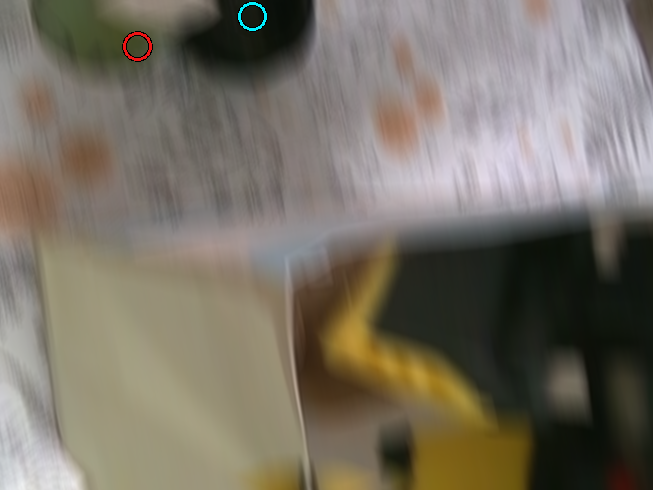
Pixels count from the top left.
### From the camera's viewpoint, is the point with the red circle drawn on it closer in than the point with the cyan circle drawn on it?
yes

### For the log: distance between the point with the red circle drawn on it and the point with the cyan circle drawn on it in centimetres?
10.8 cm

